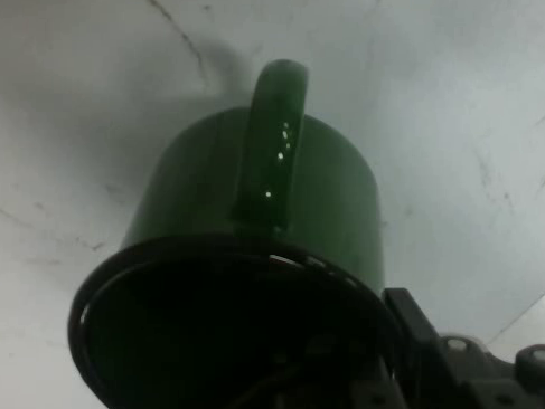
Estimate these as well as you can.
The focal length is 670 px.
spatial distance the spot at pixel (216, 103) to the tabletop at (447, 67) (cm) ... 8.0
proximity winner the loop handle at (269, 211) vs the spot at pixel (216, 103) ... loop handle at (269, 211)
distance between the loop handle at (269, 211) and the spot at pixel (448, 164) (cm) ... 12.6
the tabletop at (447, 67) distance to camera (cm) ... 22.9
